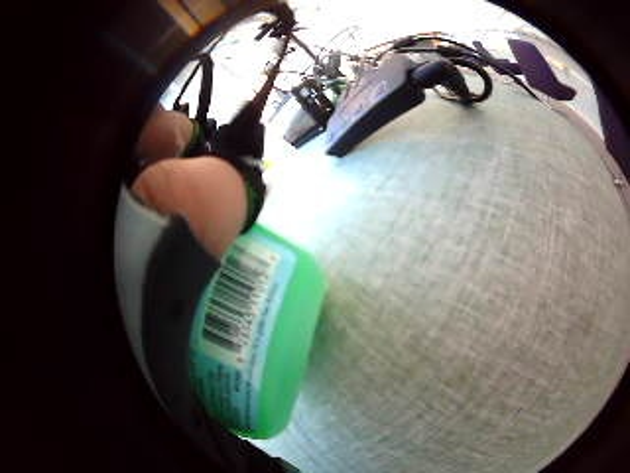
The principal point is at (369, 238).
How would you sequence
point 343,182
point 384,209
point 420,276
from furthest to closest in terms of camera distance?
point 343,182 → point 384,209 → point 420,276

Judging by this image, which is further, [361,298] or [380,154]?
[380,154]

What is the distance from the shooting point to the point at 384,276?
6.2 centimetres

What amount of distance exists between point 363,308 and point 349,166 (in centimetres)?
10.3

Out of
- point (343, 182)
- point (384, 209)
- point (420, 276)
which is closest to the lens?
point (420, 276)

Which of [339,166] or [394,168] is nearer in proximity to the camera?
[394,168]

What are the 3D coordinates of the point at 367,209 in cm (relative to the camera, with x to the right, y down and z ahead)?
(-0.1, -1.5, 8.4)

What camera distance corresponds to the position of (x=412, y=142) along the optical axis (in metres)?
0.091

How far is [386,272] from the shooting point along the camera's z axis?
0.206 ft

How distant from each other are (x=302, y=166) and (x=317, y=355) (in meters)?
0.213

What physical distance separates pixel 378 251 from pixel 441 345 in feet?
0.145

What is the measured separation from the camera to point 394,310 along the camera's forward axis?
55 mm

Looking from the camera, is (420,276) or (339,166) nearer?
(420,276)

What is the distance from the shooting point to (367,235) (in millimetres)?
76

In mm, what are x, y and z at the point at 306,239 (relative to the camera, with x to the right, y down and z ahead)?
(-44, 1, 107)

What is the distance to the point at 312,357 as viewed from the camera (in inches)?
2.40

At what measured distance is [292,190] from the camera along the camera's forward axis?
170 mm

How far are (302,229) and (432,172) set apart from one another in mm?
97

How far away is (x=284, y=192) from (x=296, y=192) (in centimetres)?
3.7

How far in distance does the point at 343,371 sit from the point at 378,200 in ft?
0.271

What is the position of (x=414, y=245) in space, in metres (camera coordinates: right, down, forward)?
(0.018, 0.003, 0.062)

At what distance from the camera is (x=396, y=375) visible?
4.1 centimetres

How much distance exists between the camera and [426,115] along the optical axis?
0.327 ft
